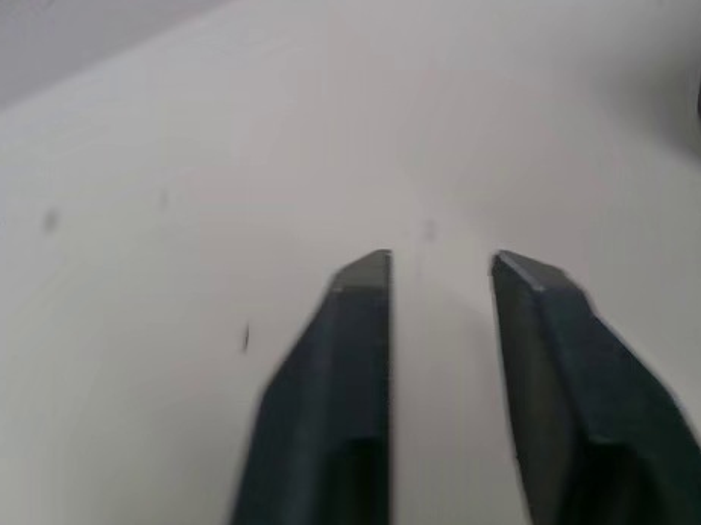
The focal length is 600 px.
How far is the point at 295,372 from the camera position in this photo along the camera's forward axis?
0.069m

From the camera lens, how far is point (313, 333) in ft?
0.240

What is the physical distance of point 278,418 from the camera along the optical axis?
6.5cm

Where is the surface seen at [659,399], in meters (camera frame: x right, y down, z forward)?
(0.033, 0.015, 0.063)

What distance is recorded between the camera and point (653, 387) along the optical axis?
0.209 ft

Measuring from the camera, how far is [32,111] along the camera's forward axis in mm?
210

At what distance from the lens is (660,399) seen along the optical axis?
63 mm

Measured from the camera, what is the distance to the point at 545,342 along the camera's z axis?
0.225 feet

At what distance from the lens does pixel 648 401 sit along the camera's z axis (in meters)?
0.062

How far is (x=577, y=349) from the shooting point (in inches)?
2.63
